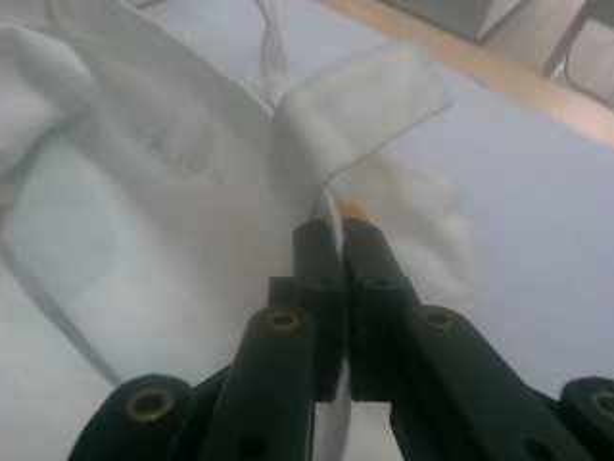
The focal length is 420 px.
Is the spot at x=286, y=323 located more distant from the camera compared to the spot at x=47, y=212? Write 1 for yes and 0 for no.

0

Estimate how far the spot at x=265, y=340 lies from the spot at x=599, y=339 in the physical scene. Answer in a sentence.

Between the spot at x=599, y=339 and the spot at x=265, y=340, the distance is 24.5 cm.

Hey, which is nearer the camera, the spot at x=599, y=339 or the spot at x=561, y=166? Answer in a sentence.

The spot at x=599, y=339 and the spot at x=561, y=166 differ in depth, and the closer of them is the spot at x=599, y=339.

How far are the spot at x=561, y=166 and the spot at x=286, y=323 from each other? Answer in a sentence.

The distance separating the spot at x=561, y=166 and the spot at x=286, y=323 is roughly 32.4 cm.

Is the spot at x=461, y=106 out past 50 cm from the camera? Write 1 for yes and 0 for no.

0

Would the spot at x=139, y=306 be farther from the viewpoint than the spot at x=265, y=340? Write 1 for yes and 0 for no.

1

